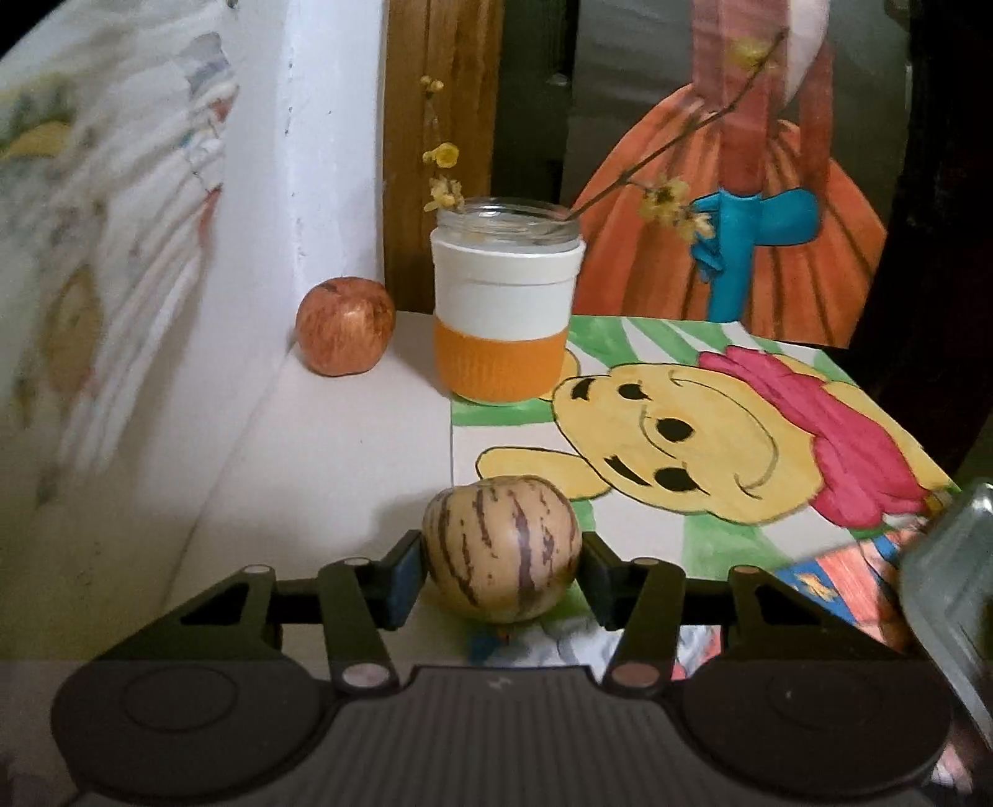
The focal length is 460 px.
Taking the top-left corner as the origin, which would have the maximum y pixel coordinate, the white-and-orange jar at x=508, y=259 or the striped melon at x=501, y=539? the striped melon
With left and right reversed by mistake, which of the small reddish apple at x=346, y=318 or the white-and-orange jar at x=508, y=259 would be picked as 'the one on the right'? the small reddish apple
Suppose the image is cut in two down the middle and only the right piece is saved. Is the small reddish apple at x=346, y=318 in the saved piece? no
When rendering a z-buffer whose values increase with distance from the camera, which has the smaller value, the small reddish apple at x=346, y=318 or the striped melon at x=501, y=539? the striped melon
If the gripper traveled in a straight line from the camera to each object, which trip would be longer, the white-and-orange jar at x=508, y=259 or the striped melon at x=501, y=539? the white-and-orange jar
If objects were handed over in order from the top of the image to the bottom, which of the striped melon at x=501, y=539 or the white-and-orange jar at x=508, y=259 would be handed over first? the white-and-orange jar
